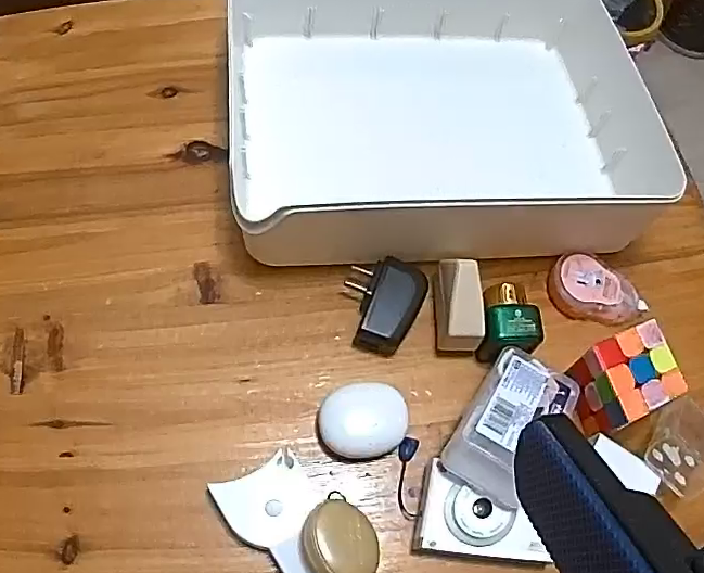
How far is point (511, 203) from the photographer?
39.1cm

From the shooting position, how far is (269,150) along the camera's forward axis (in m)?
0.488

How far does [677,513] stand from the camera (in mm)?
399

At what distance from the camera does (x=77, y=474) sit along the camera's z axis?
368mm

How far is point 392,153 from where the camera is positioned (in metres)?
0.499

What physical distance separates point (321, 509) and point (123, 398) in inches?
5.61

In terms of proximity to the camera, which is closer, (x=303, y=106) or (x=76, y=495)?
(x=76, y=495)

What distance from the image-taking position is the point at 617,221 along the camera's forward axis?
427 mm

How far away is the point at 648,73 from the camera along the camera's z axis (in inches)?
59.60

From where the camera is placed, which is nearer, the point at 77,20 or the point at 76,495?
the point at 76,495

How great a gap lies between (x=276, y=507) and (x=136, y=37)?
16.04 inches

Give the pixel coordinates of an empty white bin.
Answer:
(448, 111)

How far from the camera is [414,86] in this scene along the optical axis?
0.533m

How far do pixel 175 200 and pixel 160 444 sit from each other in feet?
0.579

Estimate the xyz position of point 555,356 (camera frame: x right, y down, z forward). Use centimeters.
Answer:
(14.0, 4.9, 44.0)

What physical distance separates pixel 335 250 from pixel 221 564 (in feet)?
0.674

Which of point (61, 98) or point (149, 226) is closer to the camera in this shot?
point (149, 226)

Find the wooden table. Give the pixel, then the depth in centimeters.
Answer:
(68,263), 42.8 centimeters

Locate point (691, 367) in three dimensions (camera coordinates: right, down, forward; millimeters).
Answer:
(253, 63, 448)
